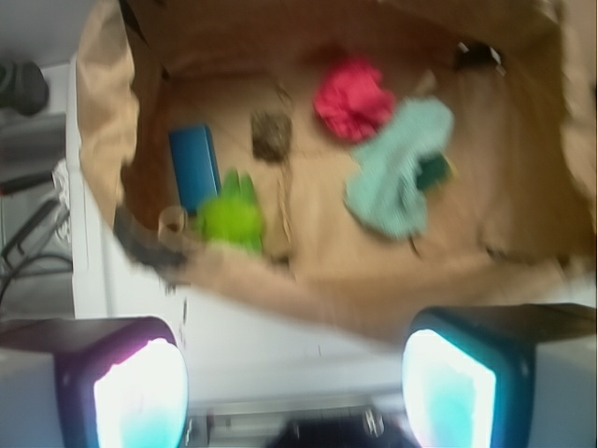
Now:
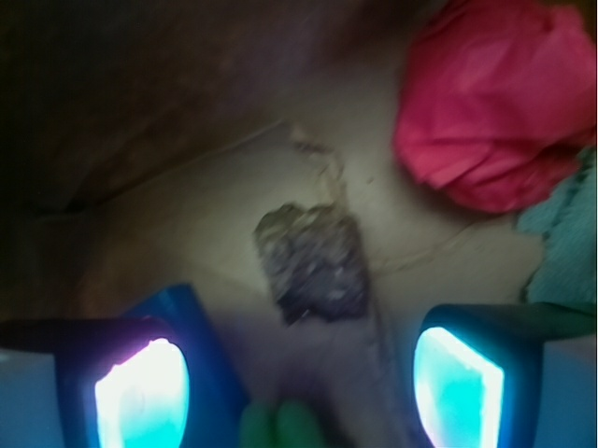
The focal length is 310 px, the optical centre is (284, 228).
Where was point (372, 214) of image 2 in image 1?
[298, 129]
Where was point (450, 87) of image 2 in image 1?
[335, 86]
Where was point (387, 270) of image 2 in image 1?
[296, 152]
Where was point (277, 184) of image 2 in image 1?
[264, 103]
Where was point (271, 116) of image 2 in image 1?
[272, 74]
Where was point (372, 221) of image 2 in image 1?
[297, 132]
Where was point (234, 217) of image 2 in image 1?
[241, 110]
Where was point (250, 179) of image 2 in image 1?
[254, 97]
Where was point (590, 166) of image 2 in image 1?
[383, 138]
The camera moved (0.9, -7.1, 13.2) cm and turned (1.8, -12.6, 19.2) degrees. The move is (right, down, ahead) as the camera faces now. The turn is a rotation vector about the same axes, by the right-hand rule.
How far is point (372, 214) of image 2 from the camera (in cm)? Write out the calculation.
Match in image 1: (298, 129)
Lens distortion: small
With the camera's turn undone = (298, 129) rotated by (-1.8, 12.6, -19.2) degrees = (334, 127)
Parallax in y = 127 - 214 = -87 px
Pixels from centre = 127 - 228 = -101 px
Depth = (focal length * move down - pixels from centre * move ahead) / parallax = (310 * (-7.1) - (-101) * 13.2) / (-87) = (-2201 - (-1333.2)) / (-87) = -867.8 / (-87) = 10.0 cm
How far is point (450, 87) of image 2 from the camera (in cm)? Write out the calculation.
Match in image 1: (335, 86)
Lens distortion: too large to triangulate
Depth by eye ≈ 6.6 cm
